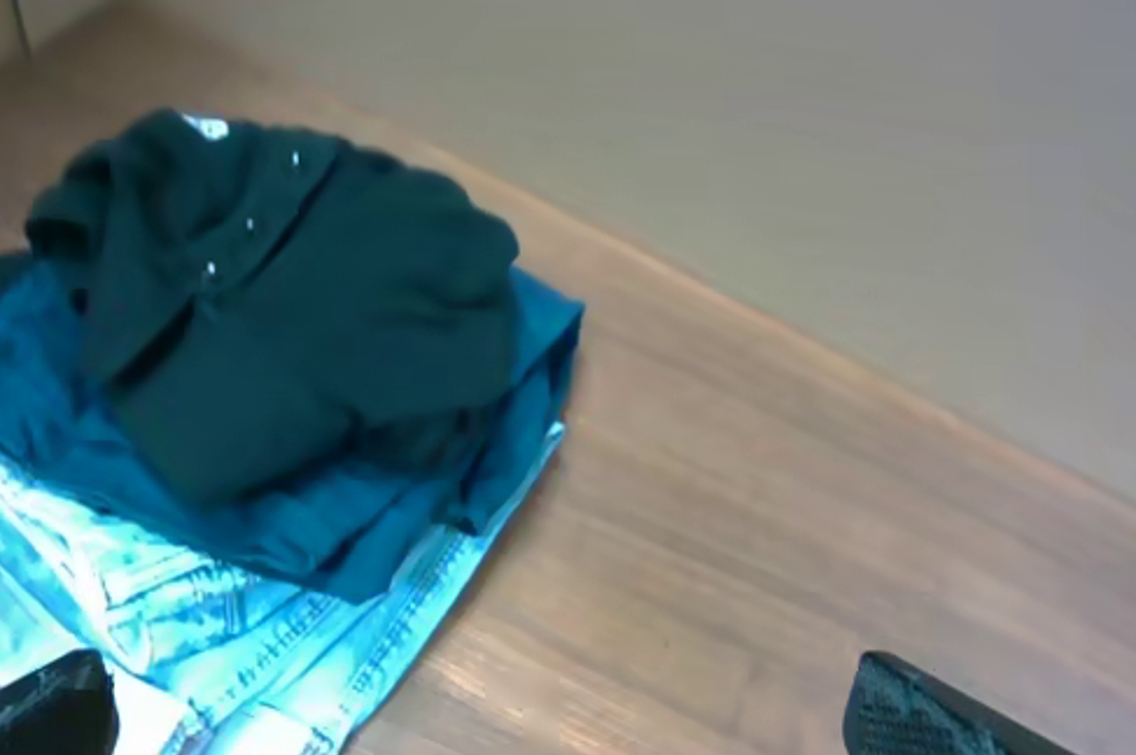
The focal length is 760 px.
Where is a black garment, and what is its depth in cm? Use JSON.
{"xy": [281, 264], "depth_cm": 35.1}
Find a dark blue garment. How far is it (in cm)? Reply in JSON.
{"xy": [323, 532], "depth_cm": 32.0}
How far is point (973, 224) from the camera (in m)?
0.492
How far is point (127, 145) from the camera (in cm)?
34.1
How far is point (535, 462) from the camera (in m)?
0.443
